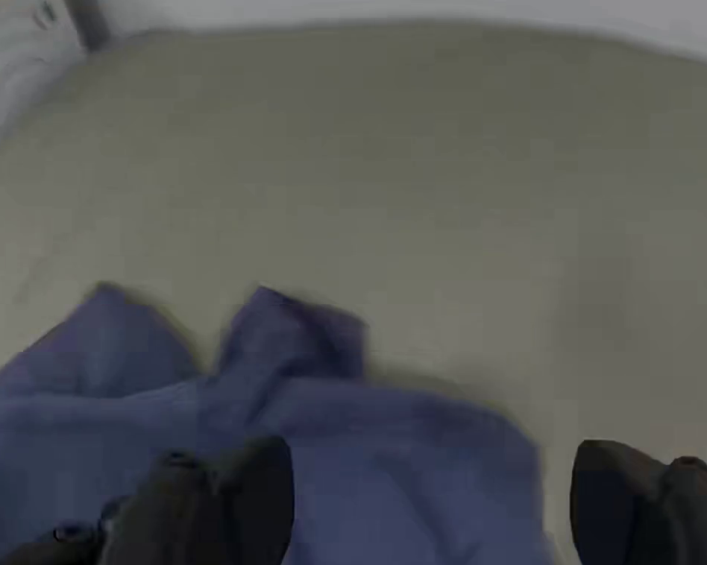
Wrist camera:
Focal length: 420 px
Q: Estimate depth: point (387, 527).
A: 7.5 in
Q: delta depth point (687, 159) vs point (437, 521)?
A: 4.6 in
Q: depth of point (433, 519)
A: 7.4 in
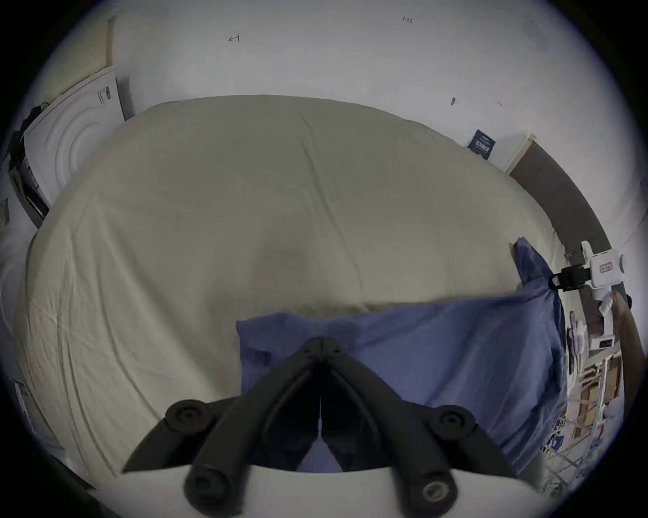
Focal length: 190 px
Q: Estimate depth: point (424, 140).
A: 19.4 in
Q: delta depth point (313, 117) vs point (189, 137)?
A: 4.9 in
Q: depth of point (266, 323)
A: 5.7 in
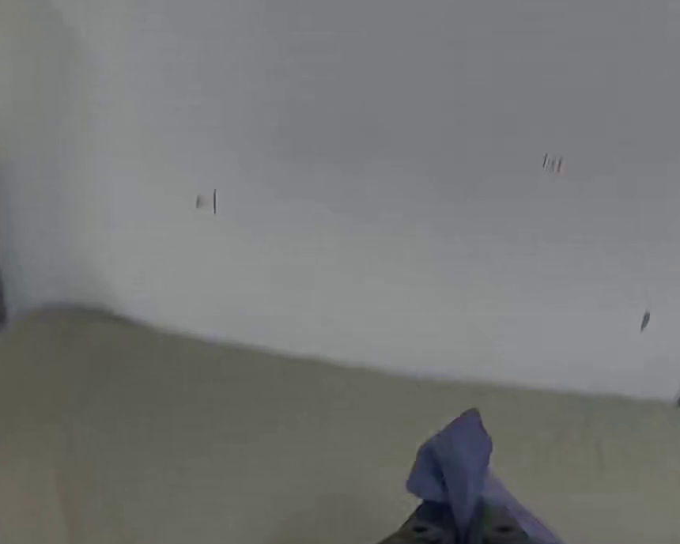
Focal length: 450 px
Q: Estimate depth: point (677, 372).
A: 33.8 in
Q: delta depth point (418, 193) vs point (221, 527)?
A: 12.8 in
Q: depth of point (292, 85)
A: 31.0 in
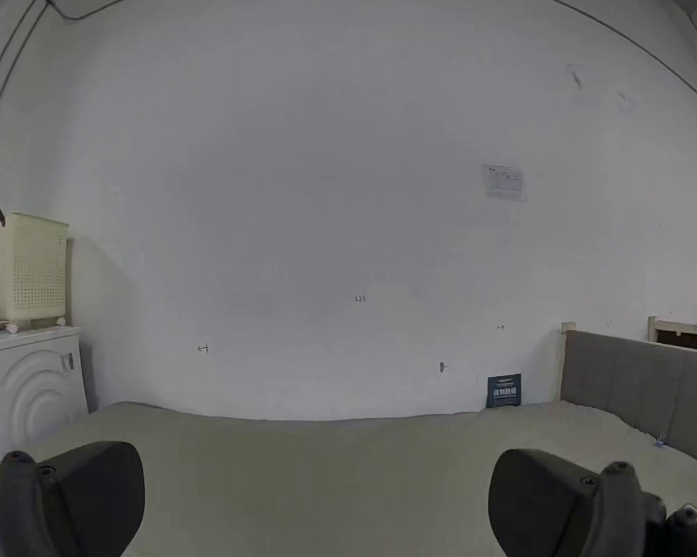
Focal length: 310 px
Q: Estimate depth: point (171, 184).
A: 47.2 in
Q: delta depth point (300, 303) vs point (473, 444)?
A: 13.8 in
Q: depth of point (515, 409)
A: 44.0 in
